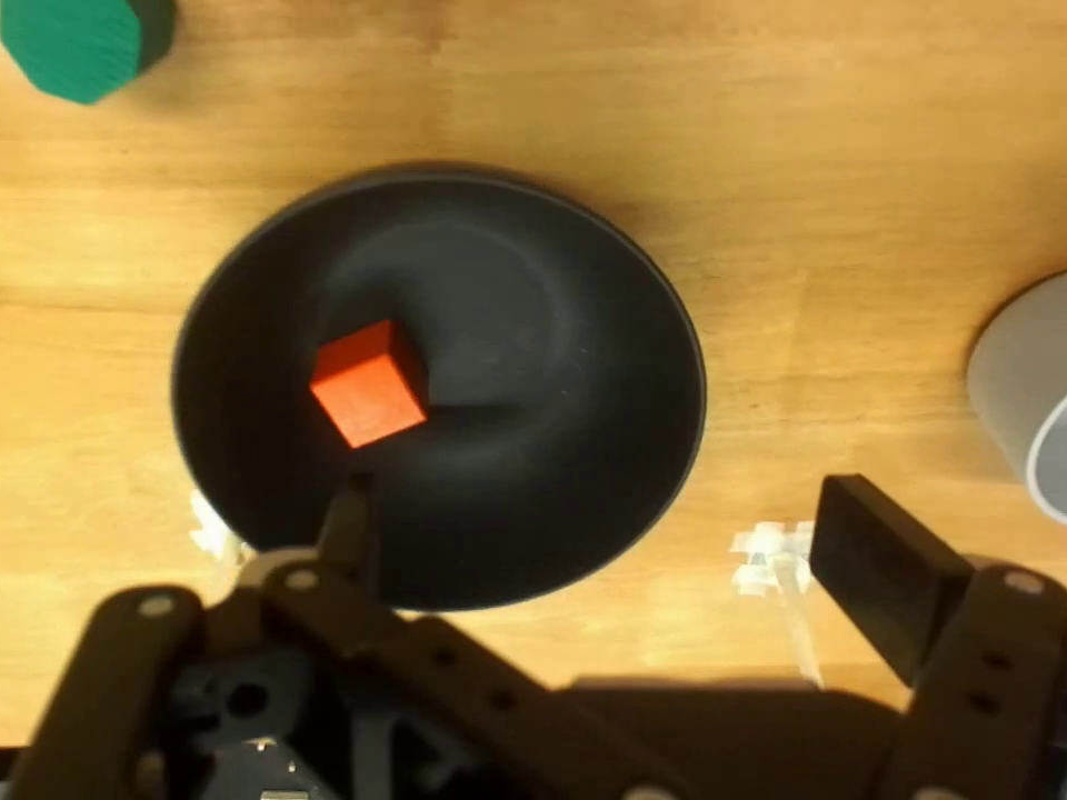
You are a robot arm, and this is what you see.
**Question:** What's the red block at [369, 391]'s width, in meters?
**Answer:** approx. 0.031 m

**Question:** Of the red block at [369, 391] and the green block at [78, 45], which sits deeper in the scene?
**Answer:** the red block

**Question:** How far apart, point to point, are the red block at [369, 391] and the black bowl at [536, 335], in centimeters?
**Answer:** approx. 7.1 cm

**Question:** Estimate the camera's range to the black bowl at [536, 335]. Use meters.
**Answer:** approx. 0.311 m

